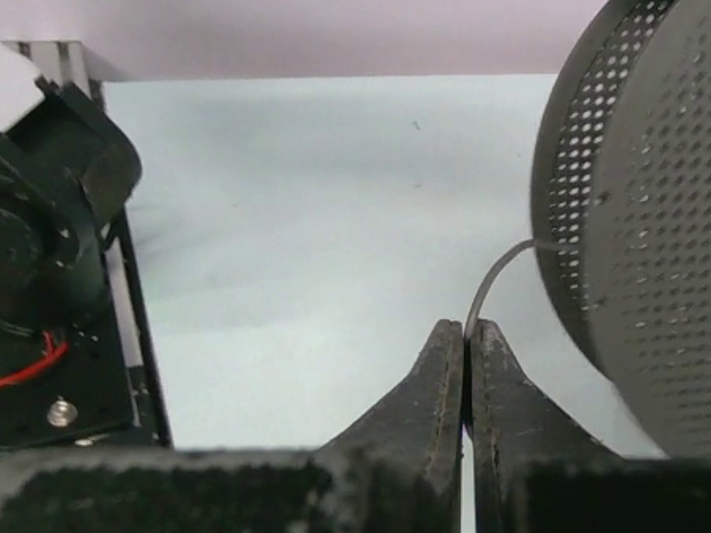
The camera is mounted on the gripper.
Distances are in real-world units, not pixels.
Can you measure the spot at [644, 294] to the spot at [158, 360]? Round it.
34 centimeters
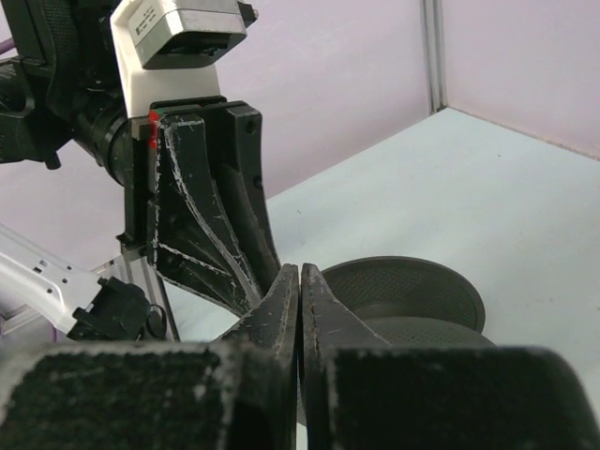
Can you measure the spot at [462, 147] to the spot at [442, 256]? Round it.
30 centimeters
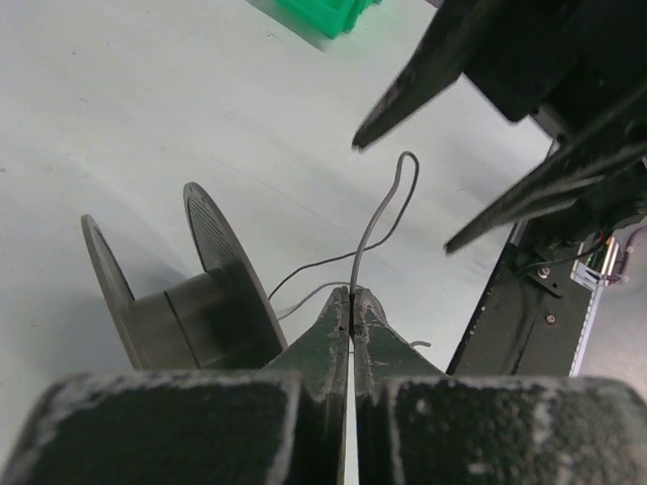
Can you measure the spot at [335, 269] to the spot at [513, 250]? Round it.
22 centimeters
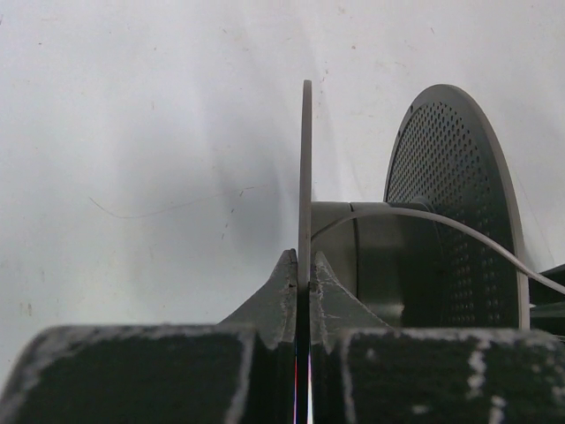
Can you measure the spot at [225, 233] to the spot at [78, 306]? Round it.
14 centimeters
